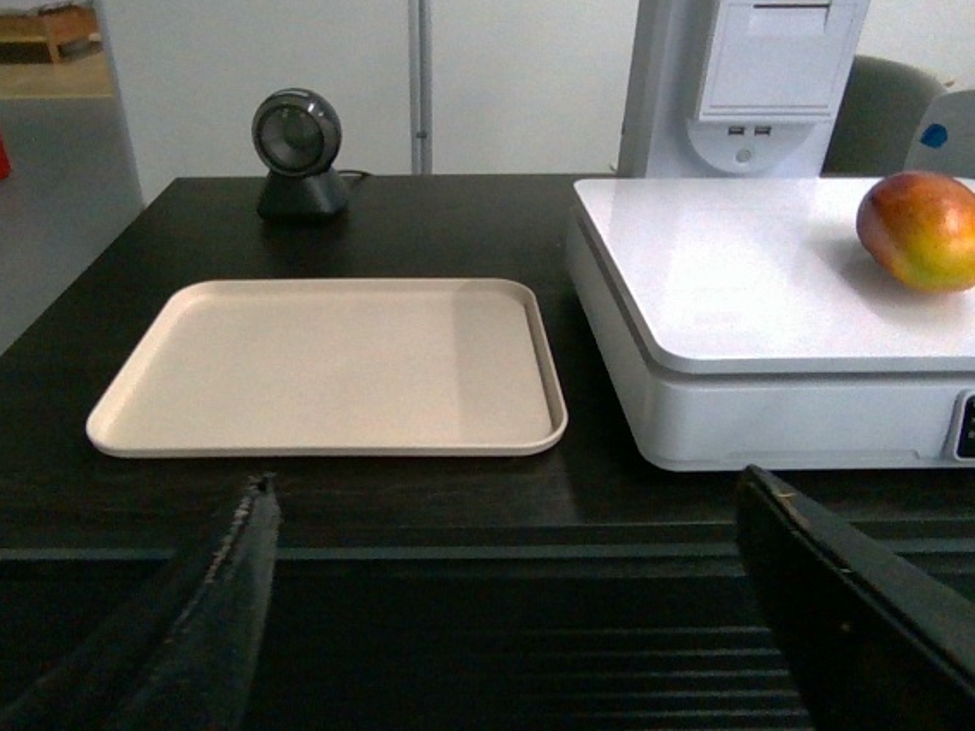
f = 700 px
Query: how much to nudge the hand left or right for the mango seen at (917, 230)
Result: right: 26.3 cm
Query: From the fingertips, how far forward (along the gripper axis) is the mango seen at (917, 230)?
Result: 29.0 cm
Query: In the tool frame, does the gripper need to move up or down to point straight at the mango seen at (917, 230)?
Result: down
